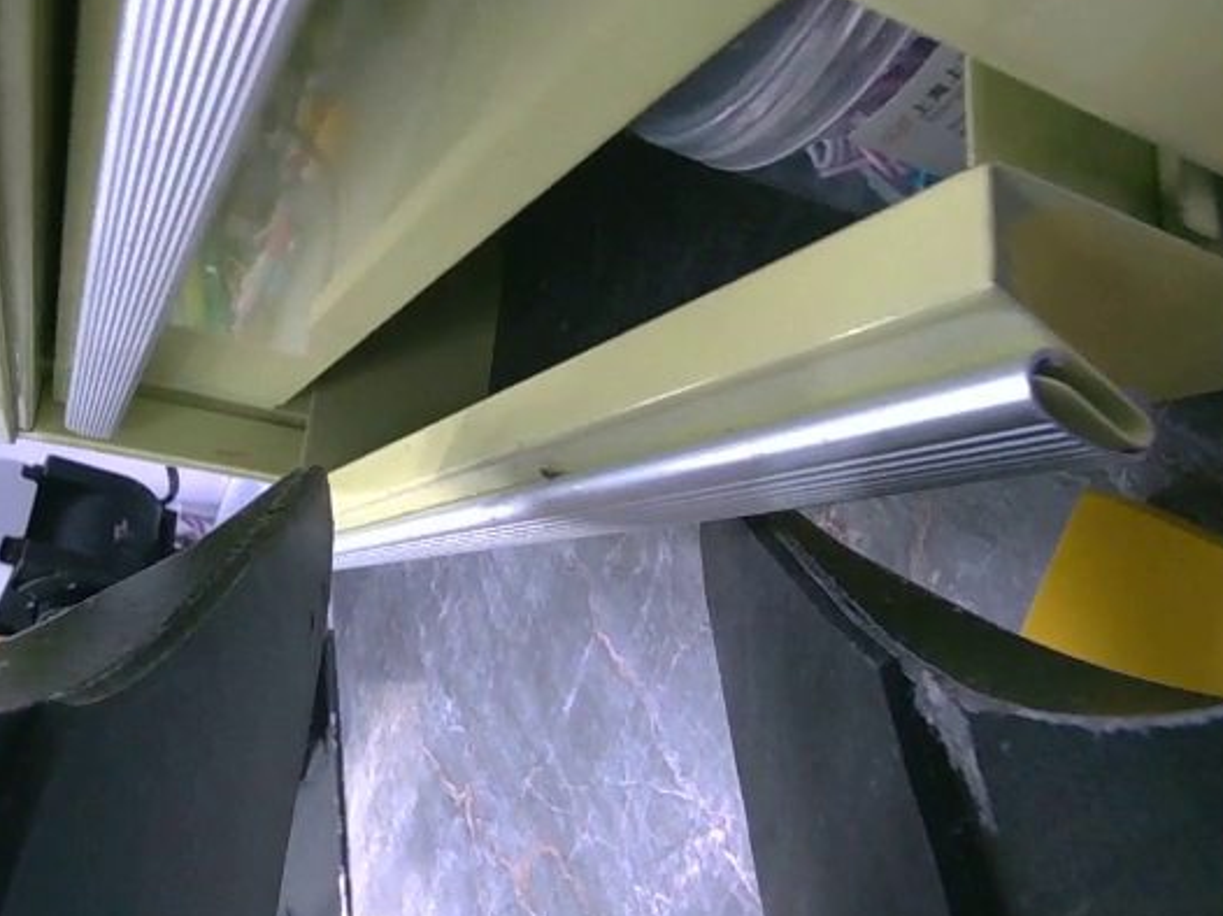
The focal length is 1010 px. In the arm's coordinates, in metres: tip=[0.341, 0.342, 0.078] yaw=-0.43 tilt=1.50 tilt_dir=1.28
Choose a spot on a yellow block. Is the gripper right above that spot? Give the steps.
Yellow block: at (1179, 610)
Where the gripper would land: (516, 488)
Error right in the picture ≈ 0.057 m
Error up in the picture ≈ -0.026 m
Picture right, in the arm's axes = (cos(yaw), sin(yaw)) = (cos(-0.43), sin(-0.43)) = (0.909, -0.417)
Picture up, in the arm's axes = (-sin(yaw), cos(yaw)) = (0.417, 0.909)
Move = error right · picture right + error up · picture up = 0.057 · (0.909, -0.417) + (-0.026) · (0.417, 0.909) = (0.041, -0.047) m
New position = tip + move = (0.341, 0.342) + (0.041, -0.047) = (0.382, 0.295) m
Distance to move = √(0.041² + (-0.047)²) = 0.062 m
Lined up (within 0.02 m)? 0.062 ≥ 0.02, so no
